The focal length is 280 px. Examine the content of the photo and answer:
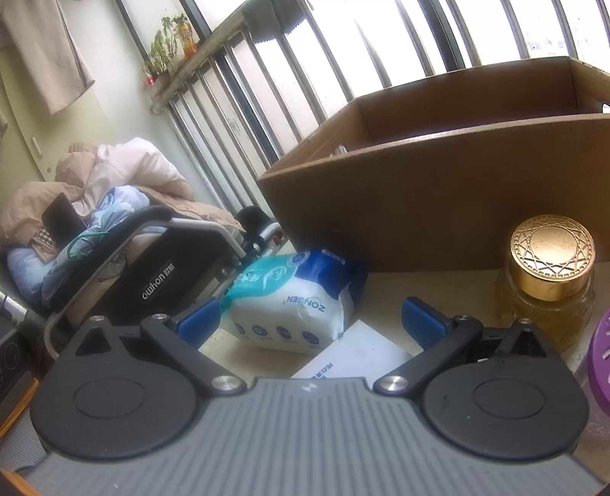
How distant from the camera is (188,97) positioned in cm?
123.5

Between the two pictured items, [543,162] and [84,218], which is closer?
[543,162]

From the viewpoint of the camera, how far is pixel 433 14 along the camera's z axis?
0.482 m

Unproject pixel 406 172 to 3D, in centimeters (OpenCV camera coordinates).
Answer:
(7.1, -4.4, 19.4)

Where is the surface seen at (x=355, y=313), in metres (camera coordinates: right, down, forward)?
(0.043, 0.073, 0.249)

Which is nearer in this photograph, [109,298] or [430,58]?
[109,298]

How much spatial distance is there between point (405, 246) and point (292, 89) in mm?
804

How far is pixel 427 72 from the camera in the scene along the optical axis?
0.579m

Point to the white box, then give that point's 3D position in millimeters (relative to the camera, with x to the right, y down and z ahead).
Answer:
(354, 355), at (30, 78, 168)

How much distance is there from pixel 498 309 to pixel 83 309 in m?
0.595

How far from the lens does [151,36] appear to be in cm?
113.8

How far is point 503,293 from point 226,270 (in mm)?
564

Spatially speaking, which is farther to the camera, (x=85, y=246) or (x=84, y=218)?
(x=84, y=218)

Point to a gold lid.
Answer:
(549, 260)

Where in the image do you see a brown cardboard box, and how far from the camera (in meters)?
(419, 190), 0.198 meters

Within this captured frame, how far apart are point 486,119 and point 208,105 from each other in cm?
118.2

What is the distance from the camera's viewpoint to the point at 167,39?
1.052 m

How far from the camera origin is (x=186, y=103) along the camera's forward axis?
1274mm

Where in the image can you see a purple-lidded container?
[602, 362]

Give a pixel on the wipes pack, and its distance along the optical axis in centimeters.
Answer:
[297, 305], 20.0 centimeters

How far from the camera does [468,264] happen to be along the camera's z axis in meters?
0.218

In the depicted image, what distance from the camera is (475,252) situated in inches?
8.16
